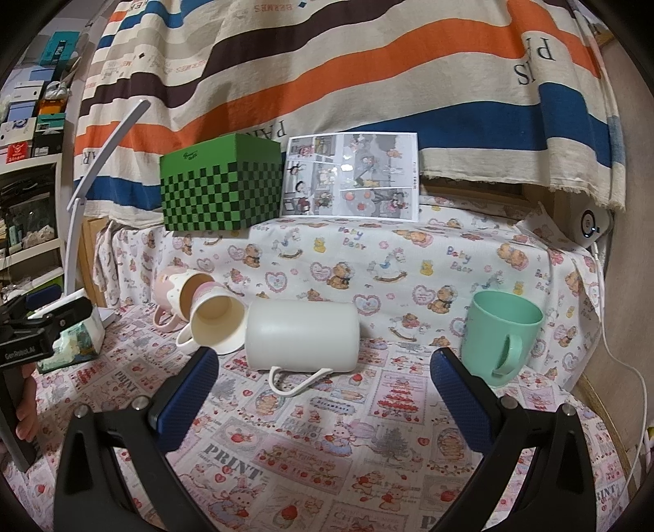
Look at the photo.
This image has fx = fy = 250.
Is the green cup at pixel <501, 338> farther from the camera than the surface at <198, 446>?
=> yes
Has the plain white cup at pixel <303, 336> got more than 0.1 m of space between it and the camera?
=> yes
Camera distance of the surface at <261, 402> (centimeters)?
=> 21.9 cm
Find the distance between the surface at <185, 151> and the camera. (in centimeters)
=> 30.0 cm
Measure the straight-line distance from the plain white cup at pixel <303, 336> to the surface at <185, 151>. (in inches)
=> 12.4 in
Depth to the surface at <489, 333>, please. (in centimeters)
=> 20.5 cm
